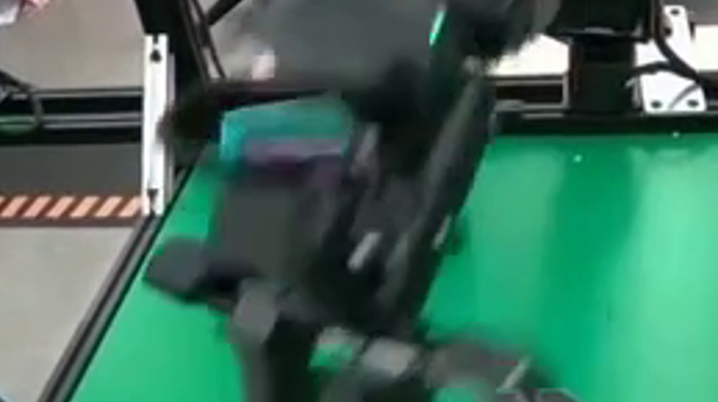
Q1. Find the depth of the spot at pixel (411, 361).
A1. 352 millimeters

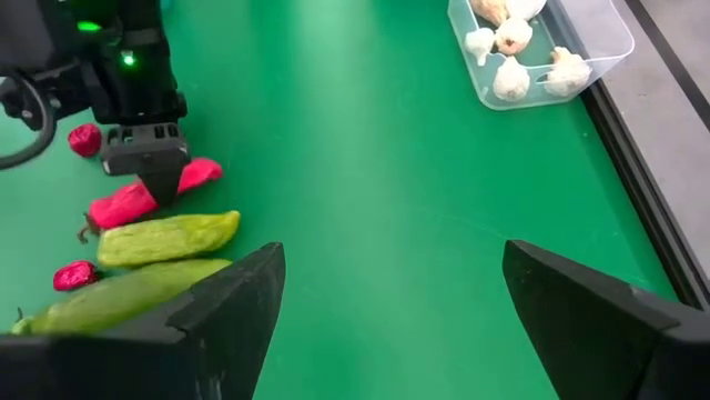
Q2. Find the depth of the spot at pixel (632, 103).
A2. 1424 millimeters

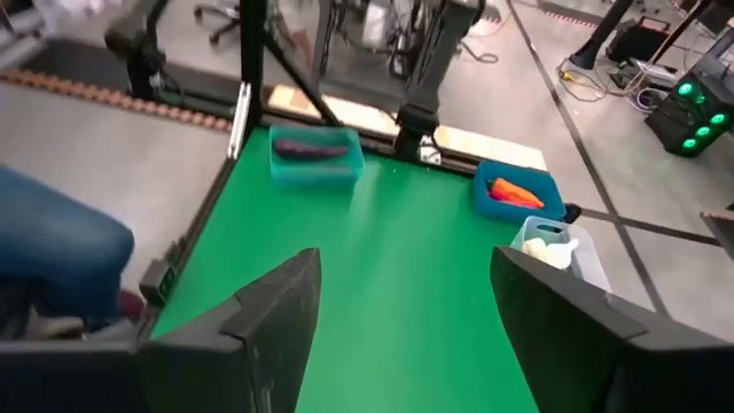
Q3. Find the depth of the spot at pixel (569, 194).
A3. 2318 millimeters

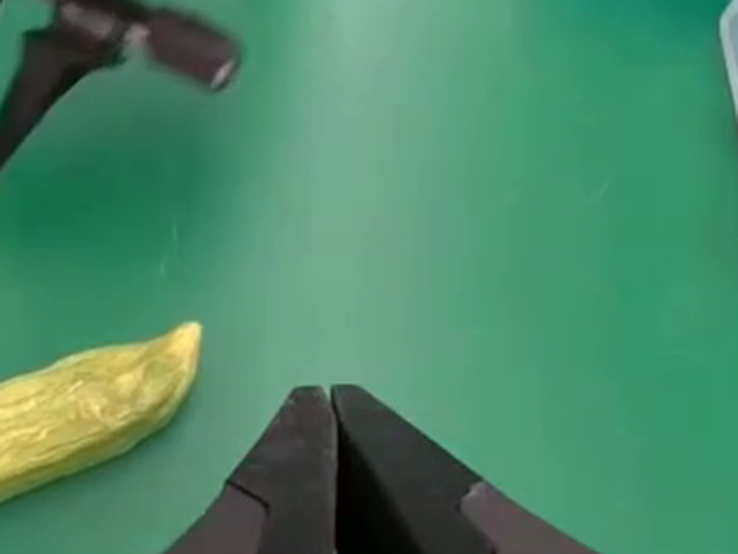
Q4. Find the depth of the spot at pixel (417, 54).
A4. 436 millimeters

